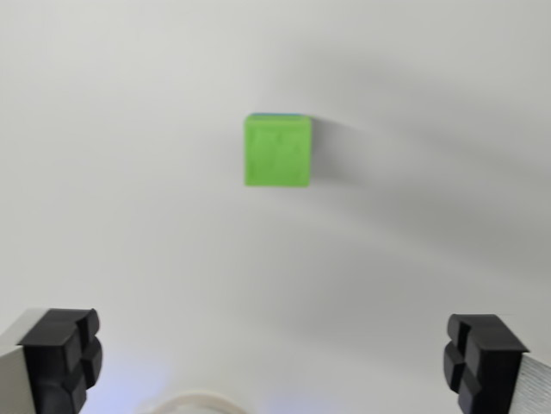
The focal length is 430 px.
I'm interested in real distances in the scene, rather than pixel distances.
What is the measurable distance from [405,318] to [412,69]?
0.28 metres

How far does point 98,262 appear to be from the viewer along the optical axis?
490 millimetres

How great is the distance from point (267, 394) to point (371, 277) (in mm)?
198

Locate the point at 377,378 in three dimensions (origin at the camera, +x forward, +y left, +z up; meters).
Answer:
(0.533, -0.116, -0.206)

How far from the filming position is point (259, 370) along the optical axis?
0.53 meters

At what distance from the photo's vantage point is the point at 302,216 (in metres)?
0.47

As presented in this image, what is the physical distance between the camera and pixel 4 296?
499mm

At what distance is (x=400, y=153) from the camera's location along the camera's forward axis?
0.46m

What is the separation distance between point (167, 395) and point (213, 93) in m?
0.37

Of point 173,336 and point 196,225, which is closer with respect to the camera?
point 196,225

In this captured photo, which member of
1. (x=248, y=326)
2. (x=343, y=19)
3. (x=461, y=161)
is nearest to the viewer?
(x=343, y=19)

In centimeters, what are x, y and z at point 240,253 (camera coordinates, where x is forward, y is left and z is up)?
(48.8, 4.6, -5.0)

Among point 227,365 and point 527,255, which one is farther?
point 227,365

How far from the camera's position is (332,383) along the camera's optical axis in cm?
53.6

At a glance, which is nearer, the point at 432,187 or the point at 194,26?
the point at 194,26

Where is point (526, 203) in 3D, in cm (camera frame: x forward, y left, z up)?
(46.9, -26.0, 0.6)

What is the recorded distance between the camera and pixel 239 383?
1.759 feet

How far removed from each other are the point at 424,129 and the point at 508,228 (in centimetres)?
14.5

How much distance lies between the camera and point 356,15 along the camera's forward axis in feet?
1.37

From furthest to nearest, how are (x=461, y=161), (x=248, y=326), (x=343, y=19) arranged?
(x=248, y=326), (x=461, y=161), (x=343, y=19)

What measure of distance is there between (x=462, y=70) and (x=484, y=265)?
21.3 centimetres

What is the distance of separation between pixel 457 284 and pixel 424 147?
0.16 meters

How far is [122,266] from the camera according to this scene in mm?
492
